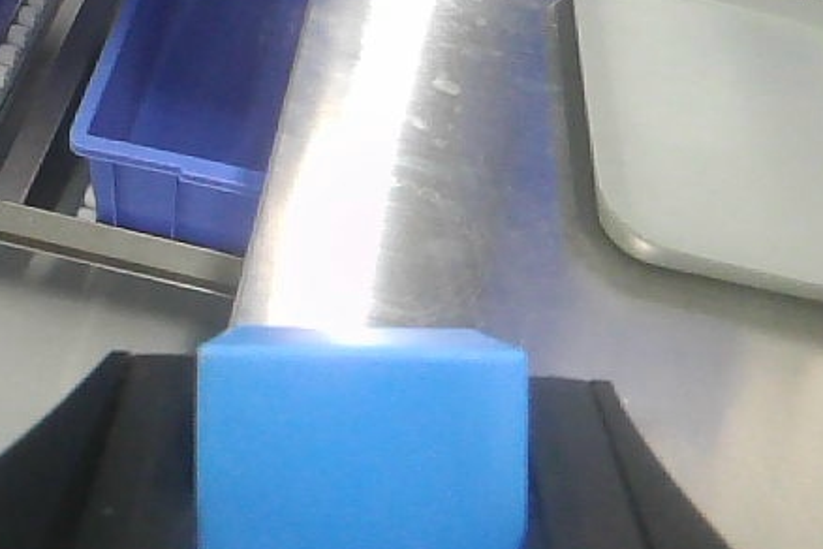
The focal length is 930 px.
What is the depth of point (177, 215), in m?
0.962
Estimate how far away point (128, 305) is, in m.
1.240
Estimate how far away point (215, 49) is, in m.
1.211
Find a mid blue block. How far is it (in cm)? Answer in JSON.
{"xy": [363, 459], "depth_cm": 9.3}
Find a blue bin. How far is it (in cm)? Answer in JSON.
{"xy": [175, 126], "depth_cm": 115.8}
